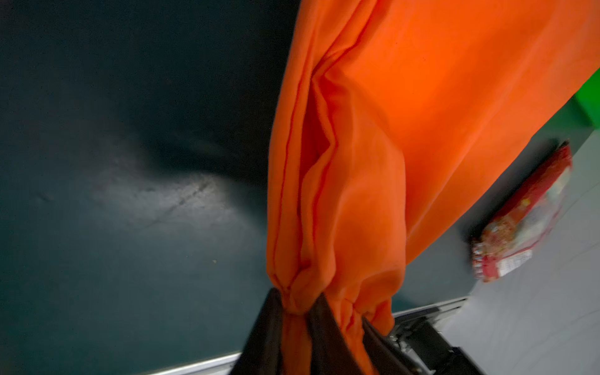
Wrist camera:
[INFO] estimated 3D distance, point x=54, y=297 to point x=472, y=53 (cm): 30.3
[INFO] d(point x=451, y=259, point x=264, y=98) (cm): 43.6
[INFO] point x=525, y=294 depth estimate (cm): 53.4
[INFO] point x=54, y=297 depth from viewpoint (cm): 11.0
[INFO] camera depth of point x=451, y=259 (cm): 38.8
